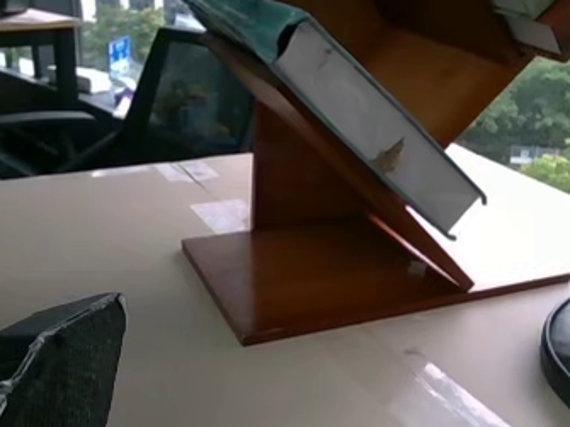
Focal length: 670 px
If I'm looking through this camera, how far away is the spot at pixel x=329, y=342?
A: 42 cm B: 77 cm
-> A
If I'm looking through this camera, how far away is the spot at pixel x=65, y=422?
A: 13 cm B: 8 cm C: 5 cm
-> B
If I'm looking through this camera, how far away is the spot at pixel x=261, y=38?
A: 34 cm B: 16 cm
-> A
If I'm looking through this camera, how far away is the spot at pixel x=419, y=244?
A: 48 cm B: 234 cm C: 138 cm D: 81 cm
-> A
